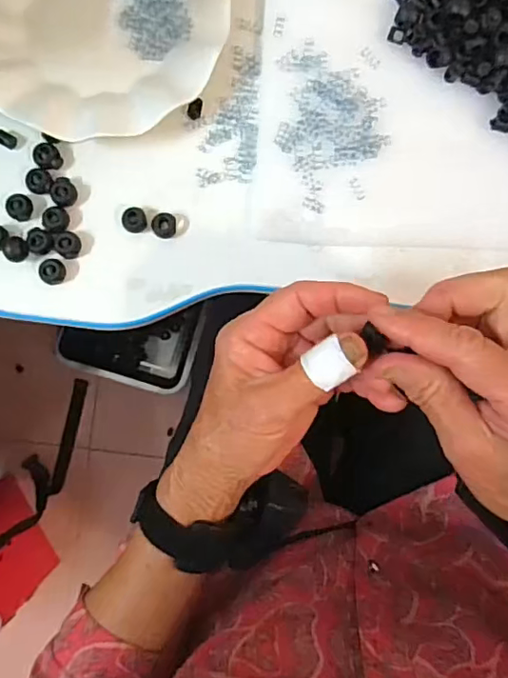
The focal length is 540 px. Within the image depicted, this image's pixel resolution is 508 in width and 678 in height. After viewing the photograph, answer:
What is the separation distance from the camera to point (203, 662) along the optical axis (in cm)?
29.3

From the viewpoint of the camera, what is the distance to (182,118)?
0.389 m

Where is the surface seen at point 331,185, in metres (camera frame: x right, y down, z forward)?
(0.055, -0.108, 0.382)

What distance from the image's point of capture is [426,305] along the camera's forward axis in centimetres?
26.3

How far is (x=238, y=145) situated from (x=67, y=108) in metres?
0.120

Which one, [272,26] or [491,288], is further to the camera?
[272,26]

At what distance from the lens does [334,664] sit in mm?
307

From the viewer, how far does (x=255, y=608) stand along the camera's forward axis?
338 mm

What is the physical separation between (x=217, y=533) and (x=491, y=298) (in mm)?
208

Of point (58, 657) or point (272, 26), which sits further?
point (272, 26)

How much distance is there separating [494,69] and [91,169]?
292 mm

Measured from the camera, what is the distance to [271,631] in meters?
0.321

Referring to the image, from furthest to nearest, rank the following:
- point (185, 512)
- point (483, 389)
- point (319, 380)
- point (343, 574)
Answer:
point (343, 574) > point (185, 512) > point (319, 380) > point (483, 389)

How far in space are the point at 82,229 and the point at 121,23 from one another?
0.494ft

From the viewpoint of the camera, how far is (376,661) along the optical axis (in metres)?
0.298

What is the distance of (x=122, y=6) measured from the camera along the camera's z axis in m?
0.387

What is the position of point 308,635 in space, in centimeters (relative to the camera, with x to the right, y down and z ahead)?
(3.3, 17.7, 32.2)

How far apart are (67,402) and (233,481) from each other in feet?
2.620

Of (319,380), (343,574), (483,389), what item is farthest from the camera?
(343,574)

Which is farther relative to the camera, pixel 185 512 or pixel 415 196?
pixel 415 196

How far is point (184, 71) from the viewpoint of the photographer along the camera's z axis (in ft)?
1.236

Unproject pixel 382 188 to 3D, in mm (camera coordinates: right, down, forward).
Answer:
(91, -107, 383)

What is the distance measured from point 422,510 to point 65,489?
74.9 cm
